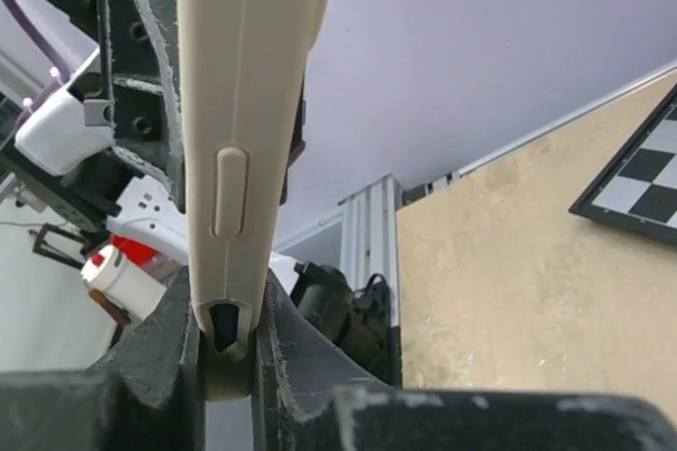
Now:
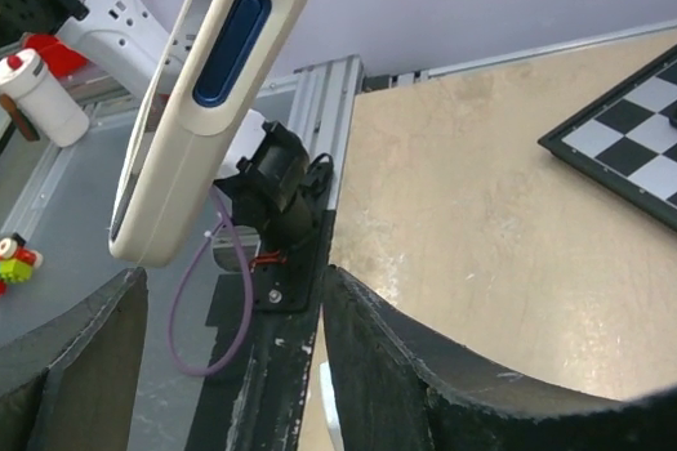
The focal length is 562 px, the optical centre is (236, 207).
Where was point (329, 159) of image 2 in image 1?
[381, 278]
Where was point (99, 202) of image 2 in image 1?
hidden
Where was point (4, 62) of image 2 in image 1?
[90, 261]
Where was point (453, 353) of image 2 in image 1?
on the gripper
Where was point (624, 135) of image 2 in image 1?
[651, 183]
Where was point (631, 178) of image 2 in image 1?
[670, 223]
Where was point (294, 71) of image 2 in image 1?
[338, 203]
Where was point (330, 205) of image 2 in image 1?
[393, 322]
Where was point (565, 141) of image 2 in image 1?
[595, 203]
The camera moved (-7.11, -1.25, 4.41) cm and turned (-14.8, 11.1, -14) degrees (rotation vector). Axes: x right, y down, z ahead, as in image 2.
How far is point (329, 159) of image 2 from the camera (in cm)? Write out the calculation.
Match in image 1: (381, 278)
Lens distortion: small
Corrected for the turn = (381, 278) rotated by (14.8, -11.1, 14) degrees = (266, 152)
Disparity in x = 266 - 329 = -63 px
Pixels from centre = 266 - 236 = 30 px
Depth = (focal length * move right - pixels from centre * move ahead) / disparity = (562 * (-7.11) - 30 * 4.41) / (-63) = (-3995.82 - 132.3) / (-63) = -4128.12 / (-63) = 65.5 cm
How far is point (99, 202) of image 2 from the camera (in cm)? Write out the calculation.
Match in image 1: hidden, so can't triangulate
Depth by eye: about 85.3 cm
